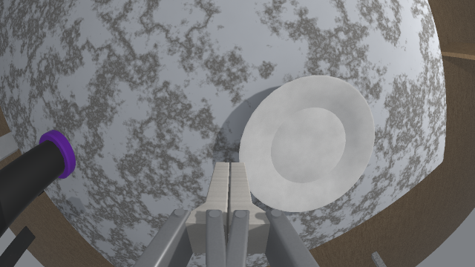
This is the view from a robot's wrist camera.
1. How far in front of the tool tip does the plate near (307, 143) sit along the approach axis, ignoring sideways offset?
Around 134 mm.
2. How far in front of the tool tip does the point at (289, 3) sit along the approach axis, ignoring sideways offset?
Around 144 mm.
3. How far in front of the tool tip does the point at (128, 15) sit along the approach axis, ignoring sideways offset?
Around 136 mm.
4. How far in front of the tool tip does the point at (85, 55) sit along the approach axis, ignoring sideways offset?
Around 132 mm.
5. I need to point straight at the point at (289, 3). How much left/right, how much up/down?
Right by 71 mm and up by 149 mm.
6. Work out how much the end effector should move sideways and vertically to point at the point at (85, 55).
Left by 212 mm and up by 100 mm.
